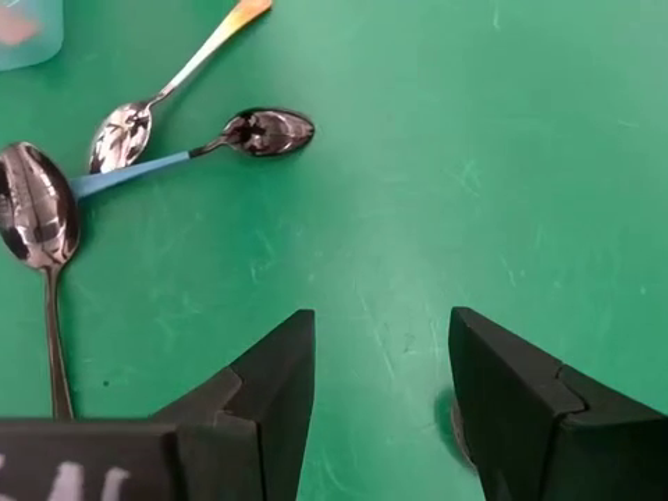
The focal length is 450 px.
After a horizontal flip of this frame, like a selfie preview, where would the plain metal handle at (x=54, y=327) appear: right or left?
right

On which side of the plain metal handle at (x=54, y=327), left or right as the camera sees it, should a brace go so it doesn't tip when the gripper pulls it sideways?
right

